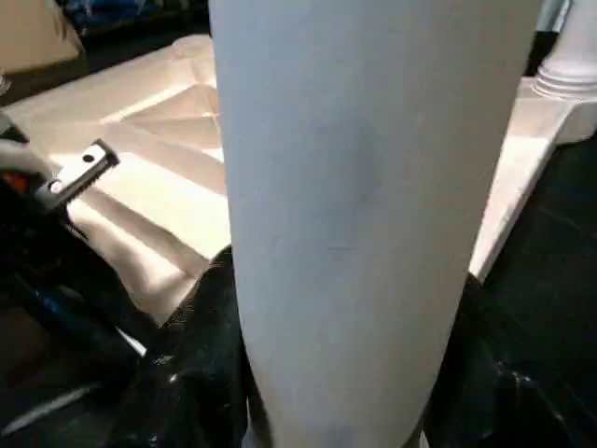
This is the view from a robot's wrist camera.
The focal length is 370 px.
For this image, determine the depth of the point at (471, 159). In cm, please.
5.0cm
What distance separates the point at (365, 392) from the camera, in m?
0.068m
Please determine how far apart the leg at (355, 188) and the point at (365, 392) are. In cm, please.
4.1cm
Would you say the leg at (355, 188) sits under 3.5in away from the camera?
yes
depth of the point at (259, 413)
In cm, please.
7.7cm
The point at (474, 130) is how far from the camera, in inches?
1.9in
